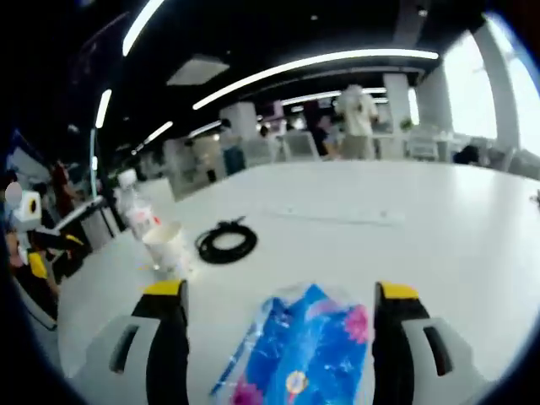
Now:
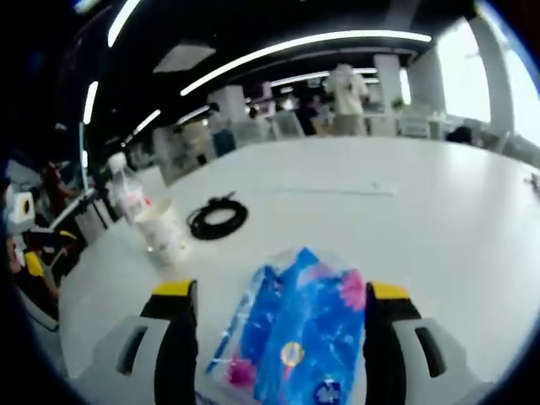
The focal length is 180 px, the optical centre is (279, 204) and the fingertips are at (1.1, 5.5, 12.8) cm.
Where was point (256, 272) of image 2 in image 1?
[265, 302]
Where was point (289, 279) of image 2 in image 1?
[297, 312]
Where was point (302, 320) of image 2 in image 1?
[308, 351]
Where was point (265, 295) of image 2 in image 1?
[272, 326]
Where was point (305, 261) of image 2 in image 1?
[313, 296]
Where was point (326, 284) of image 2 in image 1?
[332, 318]
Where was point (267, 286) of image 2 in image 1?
[274, 317]
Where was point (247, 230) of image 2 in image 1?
[256, 258]
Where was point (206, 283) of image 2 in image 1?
[214, 308]
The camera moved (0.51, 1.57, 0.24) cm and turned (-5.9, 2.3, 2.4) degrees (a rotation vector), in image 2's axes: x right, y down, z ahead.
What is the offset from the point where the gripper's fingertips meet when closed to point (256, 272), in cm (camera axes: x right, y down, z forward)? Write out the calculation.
In image 1: (265, 302)
Lens distortion: too large to triangulate
Depth ≈ 17.4 cm
Right of the camera ≈ -2.3 cm
Down from the camera ≈ 6.9 cm
From the fingertips = (right, down, depth) − fingertips = (-2.3, 6.9, 17.4) − (1.1, 5.5, 12.8) = (-3.4, 1.4, 4.6) cm
Would the fingertips close on that exact spot? no
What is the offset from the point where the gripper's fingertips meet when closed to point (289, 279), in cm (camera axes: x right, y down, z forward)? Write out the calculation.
In image 1: (297, 312)
Lens distortion: too large to triangulate
Depth ≈ 13.9 cm
Right of the camera ≈ 0.9 cm
Down from the camera ≈ 6.2 cm
From the fingertips = (right, down, depth) − fingertips = (0.9, 6.2, 13.9) − (1.1, 5.5, 12.8) = (-0.2, 0.7, 1.1) cm
Would the fingertips close on that exact spot? maybe
